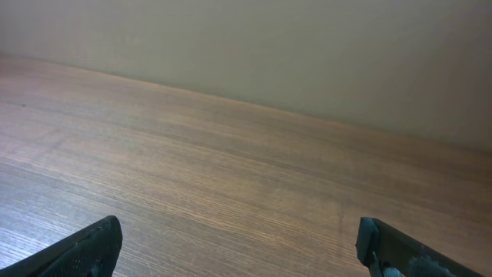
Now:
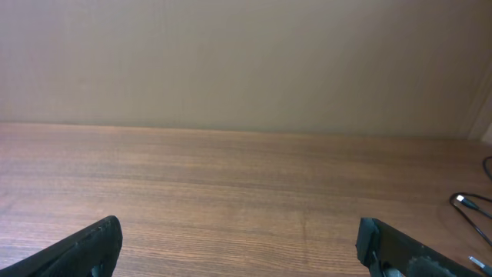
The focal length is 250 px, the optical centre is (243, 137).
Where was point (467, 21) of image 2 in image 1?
out of view
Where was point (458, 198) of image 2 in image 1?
out of view
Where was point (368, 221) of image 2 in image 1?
on the gripper
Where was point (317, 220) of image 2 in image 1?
[355, 216]
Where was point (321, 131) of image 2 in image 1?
[369, 125]
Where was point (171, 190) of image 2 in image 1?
[207, 156]
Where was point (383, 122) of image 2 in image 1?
[441, 127]
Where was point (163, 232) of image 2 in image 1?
[197, 195]
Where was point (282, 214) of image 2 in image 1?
[319, 202]
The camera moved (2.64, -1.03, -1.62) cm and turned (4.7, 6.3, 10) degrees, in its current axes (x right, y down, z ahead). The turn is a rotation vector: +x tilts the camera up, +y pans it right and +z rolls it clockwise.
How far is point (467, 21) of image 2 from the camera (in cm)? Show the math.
Same point in image 1: out of view, so can't triangulate
Depth by eye ≈ 51.0 cm
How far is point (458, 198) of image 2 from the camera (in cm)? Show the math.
Same point in image 1: out of view, so can't triangulate
Depth by eye ≈ 40.0 cm
